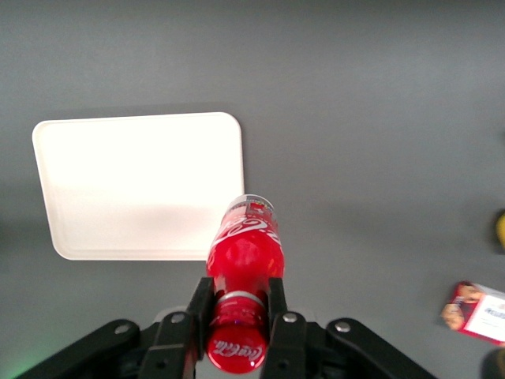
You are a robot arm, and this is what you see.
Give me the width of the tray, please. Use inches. 10.7 in
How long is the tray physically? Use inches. 15.1 in
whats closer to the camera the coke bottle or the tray the coke bottle
